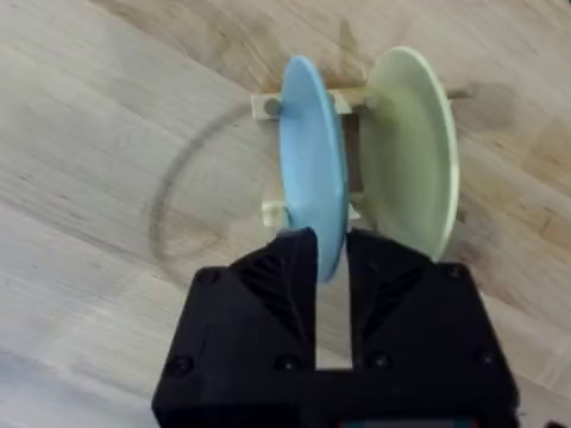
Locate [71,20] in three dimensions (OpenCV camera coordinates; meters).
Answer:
(-0.125, -0.114, 0.267)

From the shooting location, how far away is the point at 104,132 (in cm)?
28.2

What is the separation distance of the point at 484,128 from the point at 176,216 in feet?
0.71

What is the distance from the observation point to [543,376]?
330mm

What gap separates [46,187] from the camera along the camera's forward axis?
290 mm

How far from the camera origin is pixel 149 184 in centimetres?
29.0

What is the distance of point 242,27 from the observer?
269mm

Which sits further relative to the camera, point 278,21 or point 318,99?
point 278,21

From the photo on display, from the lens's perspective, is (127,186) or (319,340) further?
(319,340)

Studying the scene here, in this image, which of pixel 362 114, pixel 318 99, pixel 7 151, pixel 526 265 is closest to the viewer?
pixel 318 99

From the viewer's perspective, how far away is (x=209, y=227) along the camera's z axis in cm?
29.7

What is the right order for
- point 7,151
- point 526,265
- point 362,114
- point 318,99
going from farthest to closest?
1. point 526,265
2. point 7,151
3. point 362,114
4. point 318,99

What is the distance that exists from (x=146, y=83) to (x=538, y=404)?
37.7 centimetres

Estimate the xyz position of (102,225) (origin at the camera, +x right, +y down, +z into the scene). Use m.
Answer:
(-0.117, 0.007, 0.295)

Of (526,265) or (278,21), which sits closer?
(278,21)

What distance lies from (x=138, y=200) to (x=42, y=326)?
0.361ft

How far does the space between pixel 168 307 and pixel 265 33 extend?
192 mm

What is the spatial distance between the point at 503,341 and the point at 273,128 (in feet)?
0.78

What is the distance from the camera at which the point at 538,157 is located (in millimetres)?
290

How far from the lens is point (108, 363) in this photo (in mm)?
318

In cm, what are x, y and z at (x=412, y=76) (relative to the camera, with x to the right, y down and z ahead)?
(6.2, -6.7, 20.7)

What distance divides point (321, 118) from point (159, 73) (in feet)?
0.43

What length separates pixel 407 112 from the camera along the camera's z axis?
215 millimetres
